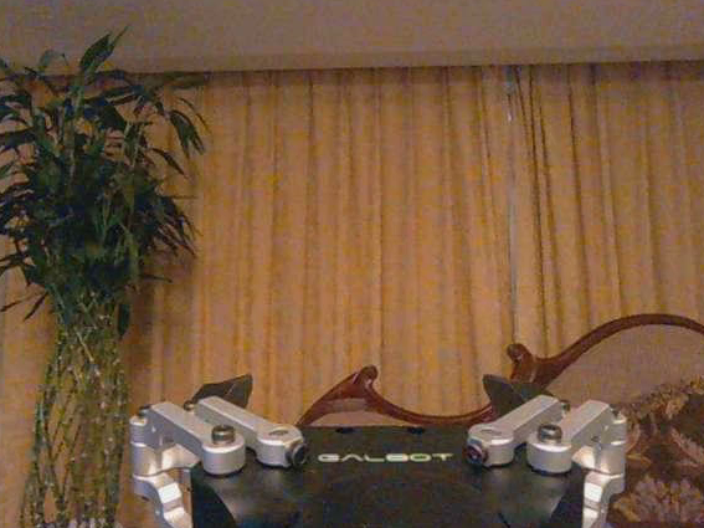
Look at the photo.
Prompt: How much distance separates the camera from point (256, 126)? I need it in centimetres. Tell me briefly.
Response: The estimated depth of point (256, 126) from the camera is 248.0 cm.

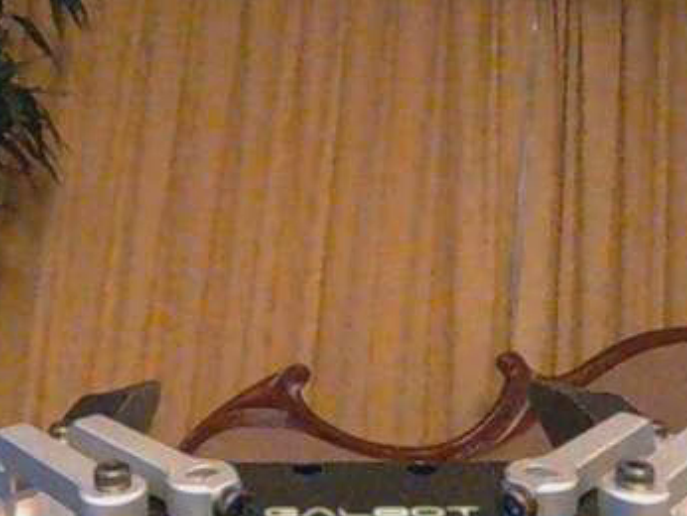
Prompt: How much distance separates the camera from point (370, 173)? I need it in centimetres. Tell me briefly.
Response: The estimated depth of point (370, 173) from the camera is 260.4 cm.

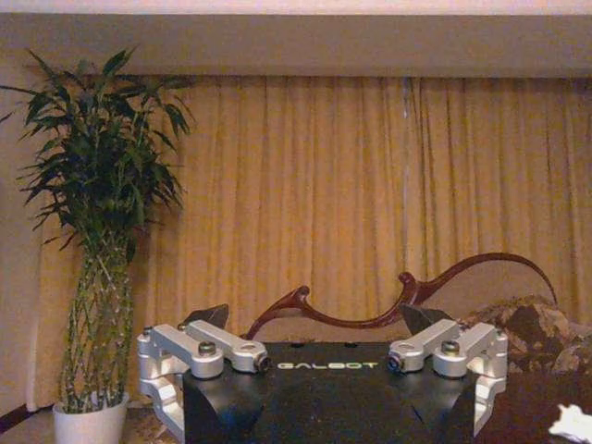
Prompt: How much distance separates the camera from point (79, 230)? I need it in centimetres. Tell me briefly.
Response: The estimated depth of point (79, 230) from the camera is 182.0 cm.

